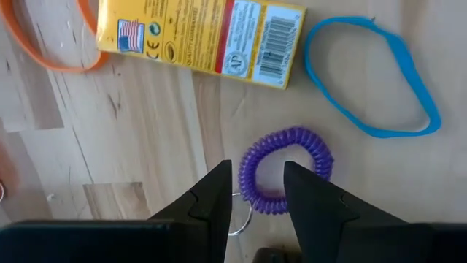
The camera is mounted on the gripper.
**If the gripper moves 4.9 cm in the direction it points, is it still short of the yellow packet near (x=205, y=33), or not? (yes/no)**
no

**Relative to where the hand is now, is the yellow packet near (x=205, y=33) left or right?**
left

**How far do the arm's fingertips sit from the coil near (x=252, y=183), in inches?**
1.0 in

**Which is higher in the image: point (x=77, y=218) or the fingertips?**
the fingertips

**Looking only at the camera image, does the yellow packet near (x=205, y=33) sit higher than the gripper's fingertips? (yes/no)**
yes

